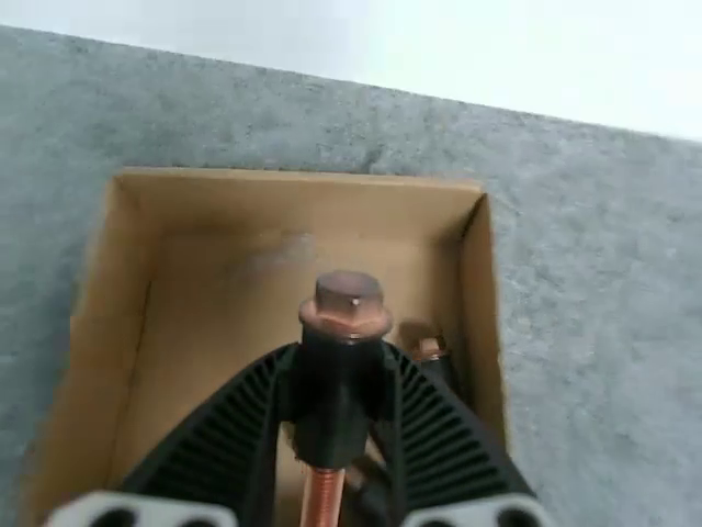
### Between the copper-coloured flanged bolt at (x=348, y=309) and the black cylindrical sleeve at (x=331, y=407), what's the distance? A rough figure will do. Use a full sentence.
Taking depth into account, the copper-coloured flanged bolt at (x=348, y=309) and the black cylindrical sleeve at (x=331, y=407) are 24 millimeters apart.

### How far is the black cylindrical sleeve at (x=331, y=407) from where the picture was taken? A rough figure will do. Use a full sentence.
In this image, the depth of the black cylindrical sleeve at (x=331, y=407) is roughly 116 millimeters.

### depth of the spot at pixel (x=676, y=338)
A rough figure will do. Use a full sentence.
The spot at pixel (x=676, y=338) lies at roughly 234 millimeters from the camera.

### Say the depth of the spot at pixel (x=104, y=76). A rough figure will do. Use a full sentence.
The spot at pixel (x=104, y=76) is at a depth of 294 millimeters.

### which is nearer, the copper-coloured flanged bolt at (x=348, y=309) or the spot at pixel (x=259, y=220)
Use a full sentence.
Of the copper-coloured flanged bolt at (x=348, y=309) and the spot at pixel (x=259, y=220), the lower depth value goes to the copper-coloured flanged bolt at (x=348, y=309).

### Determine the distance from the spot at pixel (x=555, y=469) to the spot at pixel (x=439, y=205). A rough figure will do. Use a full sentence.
distance from the spot at pixel (x=555, y=469) to the spot at pixel (x=439, y=205) is roughly 123 millimeters

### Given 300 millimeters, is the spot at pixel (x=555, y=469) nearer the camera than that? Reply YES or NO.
YES

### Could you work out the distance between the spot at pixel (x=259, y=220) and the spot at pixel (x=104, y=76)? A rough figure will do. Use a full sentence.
A straight line from the spot at pixel (x=259, y=220) to the spot at pixel (x=104, y=76) would be 147 millimeters long.

